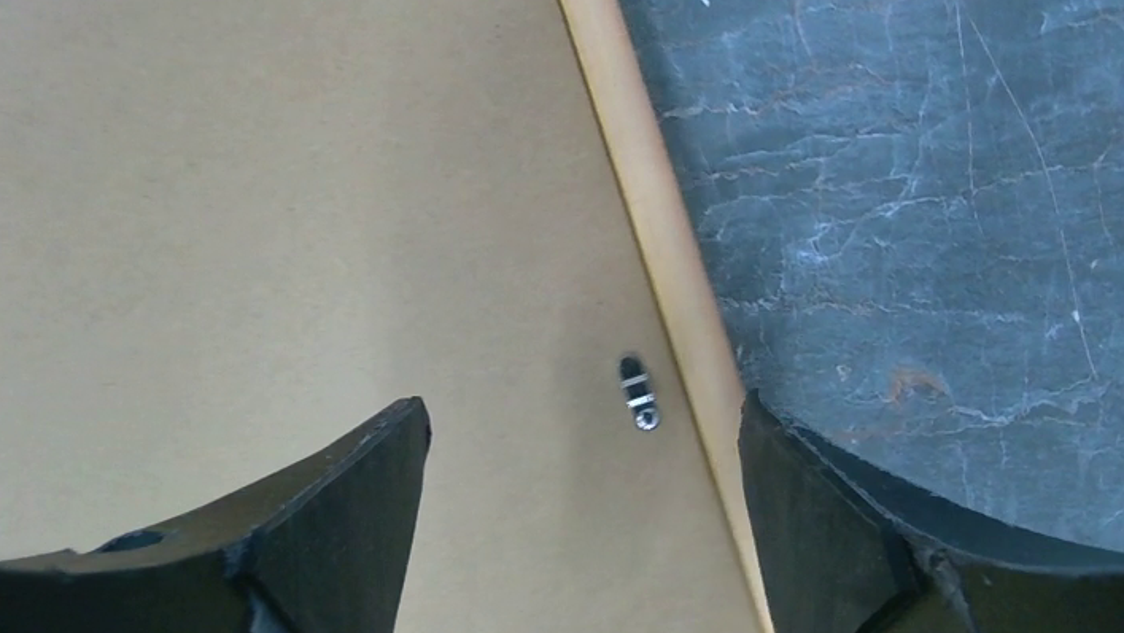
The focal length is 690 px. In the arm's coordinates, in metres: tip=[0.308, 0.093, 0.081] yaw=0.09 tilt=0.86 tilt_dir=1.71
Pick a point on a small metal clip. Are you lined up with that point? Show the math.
Small metal clip: pixel (636, 388)
Where the gripper would land if lowered straight down: (598, 379)
Gap right in the picture ≈ 0.012 m
Gap up in the picture ≈ -0.002 m
Picture right, in the arm's axes = (cos(yaw), sin(yaw)) = (cos(0.09), sin(0.09)) = (0.996, 0.090)
Picture up, in the arm's axes = (-sin(yaw), cos(yaw)) = (-0.090, 0.996)
Move = gap right * picture right + gap up * picture up = 0.012 * (0.996, 0.090) + (-0.002) * (-0.090, 0.996) = (0.012, -0.001) m
New position = tip + move = (0.308, 0.093) + (0.012, -0.001) = (0.320, 0.092) m
Distance to move = sqrt(0.012^2 + (-0.001)^2) = 0.012 m
Lined up (within 0.02 m)? 0.012 < 0.02, so yes
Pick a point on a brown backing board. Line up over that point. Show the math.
Brown backing board: pixel (272, 217)
Where the gripper would land if lowered straight down: (598, 379)
Gap right in the picture ≈ -0.107 m
Gap up in the picture ≈ 0.053 m
Picture right, in the arm's axes = (cos(yaw), sin(yaw)) = (cos(0.09), sin(0.09)) = (0.996, 0.090)
Picture up, in the arm's axes = (-sin(yaw), cos(yaw)) = (-0.090, 0.996)
Move = gap right * picture right + gap up * picture up = -0.107 * (0.996, 0.090) + 0.053 * (-0.090, 0.996) = (-0.111, 0.043) m
New position = tip + move = (0.308, 0.093) + (-0.111, 0.043) = (0.197, 0.136) m
Distance to move = sqrt((-0.111)^2 + 0.043^2) = 0.119 m
Lined up before the move (within 0.02 m)? 0.119 >= 0.02, so no
